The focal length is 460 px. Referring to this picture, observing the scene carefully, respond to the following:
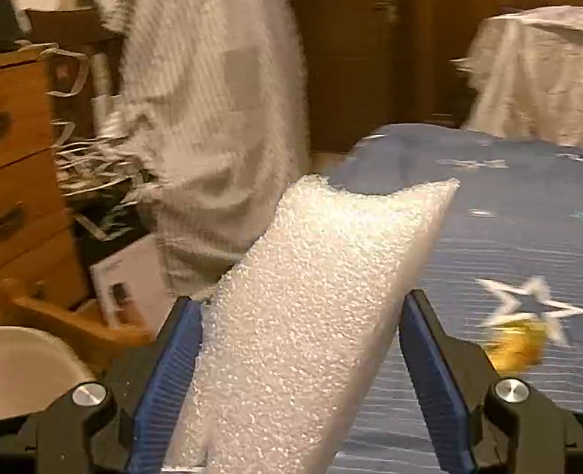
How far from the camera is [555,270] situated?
536mm

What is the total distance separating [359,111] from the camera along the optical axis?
8.276ft

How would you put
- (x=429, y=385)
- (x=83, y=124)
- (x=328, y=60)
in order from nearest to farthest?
(x=429, y=385), (x=83, y=124), (x=328, y=60)

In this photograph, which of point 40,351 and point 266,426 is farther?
point 40,351

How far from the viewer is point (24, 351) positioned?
1.263ft

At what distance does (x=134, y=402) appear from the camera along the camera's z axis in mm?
77

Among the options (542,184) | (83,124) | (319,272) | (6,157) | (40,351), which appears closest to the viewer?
(319,272)

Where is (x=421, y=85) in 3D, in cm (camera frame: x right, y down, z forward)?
(58.8, -68.2, 191.3)

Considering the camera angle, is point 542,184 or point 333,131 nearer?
point 542,184

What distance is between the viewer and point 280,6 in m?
1.967

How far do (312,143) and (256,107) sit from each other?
1.161 metres

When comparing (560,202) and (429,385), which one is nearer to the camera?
(429,385)

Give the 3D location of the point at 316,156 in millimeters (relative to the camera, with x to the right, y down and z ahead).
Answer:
(146, -476, 2642)

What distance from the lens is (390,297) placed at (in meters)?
0.110

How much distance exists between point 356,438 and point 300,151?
1.767m

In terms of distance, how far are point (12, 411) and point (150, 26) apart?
1.124 metres

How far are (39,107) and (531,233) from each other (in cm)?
89.4

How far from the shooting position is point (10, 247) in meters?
0.729

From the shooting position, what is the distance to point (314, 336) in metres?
0.105

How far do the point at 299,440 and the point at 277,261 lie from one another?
46mm

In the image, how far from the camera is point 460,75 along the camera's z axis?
1822mm

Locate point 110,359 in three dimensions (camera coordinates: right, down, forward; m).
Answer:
(-0.175, 0.122, 0.405)

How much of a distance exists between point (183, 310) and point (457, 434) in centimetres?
6.7
